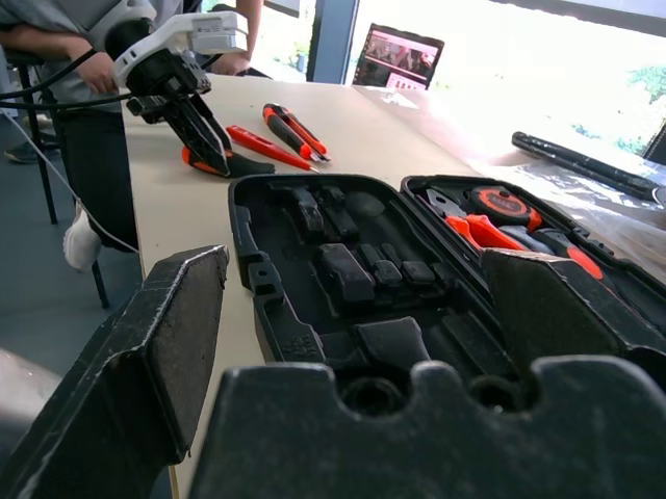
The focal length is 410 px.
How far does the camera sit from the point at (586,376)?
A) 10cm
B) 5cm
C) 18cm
B
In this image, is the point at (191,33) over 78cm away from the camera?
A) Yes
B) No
B
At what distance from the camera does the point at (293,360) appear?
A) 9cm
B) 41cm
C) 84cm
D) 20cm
D
